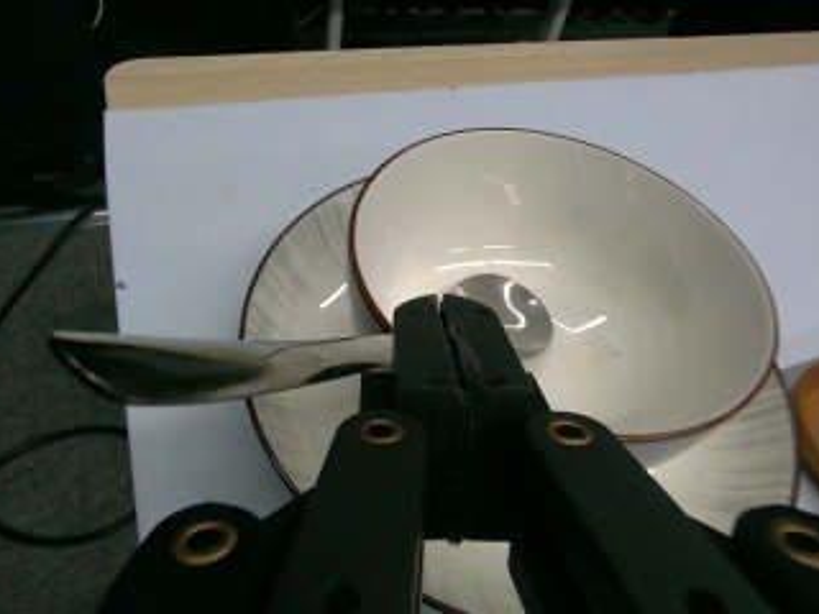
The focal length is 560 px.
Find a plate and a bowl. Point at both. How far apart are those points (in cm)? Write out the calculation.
Plate: at (725, 469), depth ≈ 17.9 cm
Bowl: at (525, 205), depth ≈ 19.3 cm
Difference across the image ≈ 10.7 cm
Depth difference = 19.3 − 17.9 = 1.4 cm
Total distance = √(difference across the image² + depth difference²) = √(10.7² + 1.4²) = 10.8 cm
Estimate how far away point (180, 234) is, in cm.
23.7
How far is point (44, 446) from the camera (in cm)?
83.0
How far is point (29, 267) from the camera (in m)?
1.037
